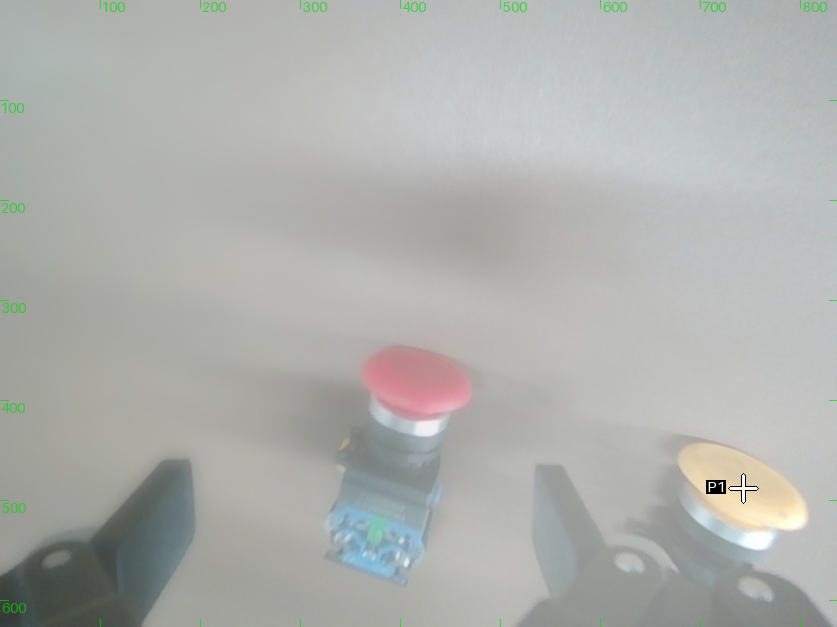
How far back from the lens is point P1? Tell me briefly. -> Looks like 0.19 m.
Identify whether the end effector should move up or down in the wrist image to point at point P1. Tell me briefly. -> Head down to aim at point P1.
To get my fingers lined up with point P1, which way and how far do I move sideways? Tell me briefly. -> Something like 0.12 m right.
